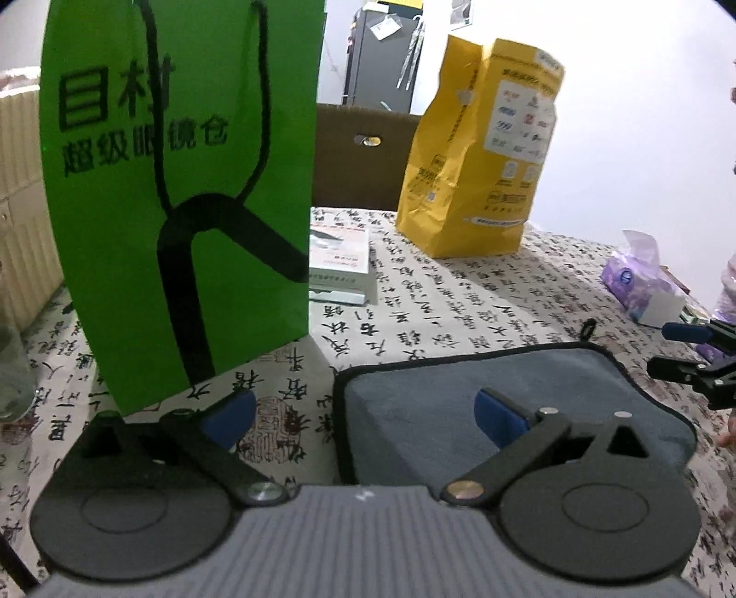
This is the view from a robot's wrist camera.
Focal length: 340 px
Looking at this photo, what's the depth of pixel (545, 43)?
about 37.8 in
From where this photo was taken, how far away is pixel (303, 446)?
about 7.9 in
distance from camera to pixel (306, 60)?
about 6.6 in
Quick check: how far is pixel (545, 43) from pixel (306, 60)?
about 57.6 in
In three-dimensional space, how far apart are pixel (635, 168) and pixel (303, 446)?
about 43.6 in
